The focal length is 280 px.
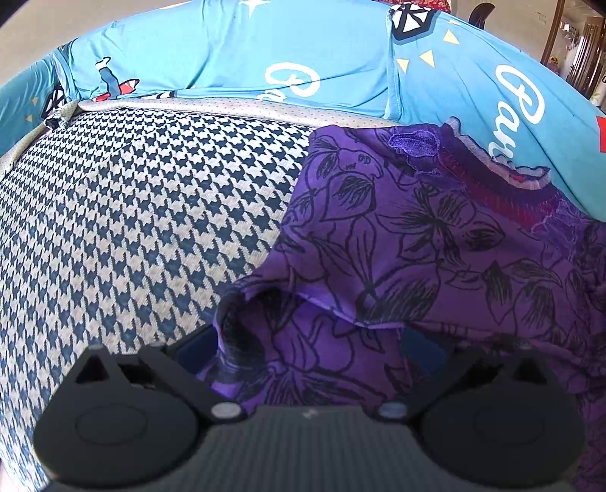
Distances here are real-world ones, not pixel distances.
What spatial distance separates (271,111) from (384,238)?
22.8 cm

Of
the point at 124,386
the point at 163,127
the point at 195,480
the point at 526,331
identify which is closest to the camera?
the point at 195,480

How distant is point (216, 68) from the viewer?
326 mm

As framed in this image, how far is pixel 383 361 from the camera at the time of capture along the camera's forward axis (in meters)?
0.170

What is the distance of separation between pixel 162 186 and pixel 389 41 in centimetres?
30.2

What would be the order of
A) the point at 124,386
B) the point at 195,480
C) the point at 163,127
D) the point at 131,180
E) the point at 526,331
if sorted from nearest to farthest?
the point at 195,480
the point at 124,386
the point at 526,331
the point at 131,180
the point at 163,127

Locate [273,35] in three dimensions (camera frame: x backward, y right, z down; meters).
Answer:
(-0.281, -0.047, -0.296)

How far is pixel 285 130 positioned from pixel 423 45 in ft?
0.669

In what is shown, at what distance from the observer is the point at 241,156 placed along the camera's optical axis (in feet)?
0.913

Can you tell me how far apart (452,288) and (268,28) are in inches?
14.70

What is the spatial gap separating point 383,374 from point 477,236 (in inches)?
5.34

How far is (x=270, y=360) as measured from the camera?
0.531 ft

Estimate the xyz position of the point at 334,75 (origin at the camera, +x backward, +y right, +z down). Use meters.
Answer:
(-0.298, 0.031, -0.233)

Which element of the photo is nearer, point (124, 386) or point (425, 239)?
point (124, 386)

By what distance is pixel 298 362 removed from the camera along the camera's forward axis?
0.552 feet

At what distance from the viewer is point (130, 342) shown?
167 millimetres

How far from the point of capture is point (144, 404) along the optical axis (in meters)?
0.056

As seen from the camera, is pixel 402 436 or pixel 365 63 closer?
pixel 402 436

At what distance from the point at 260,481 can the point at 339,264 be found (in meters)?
0.162

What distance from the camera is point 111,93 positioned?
1.254 ft

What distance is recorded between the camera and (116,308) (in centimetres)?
18.2

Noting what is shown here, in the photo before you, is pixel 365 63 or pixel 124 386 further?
pixel 365 63

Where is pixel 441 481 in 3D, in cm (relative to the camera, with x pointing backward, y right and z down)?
(-3.6, 2.5, 4.2)
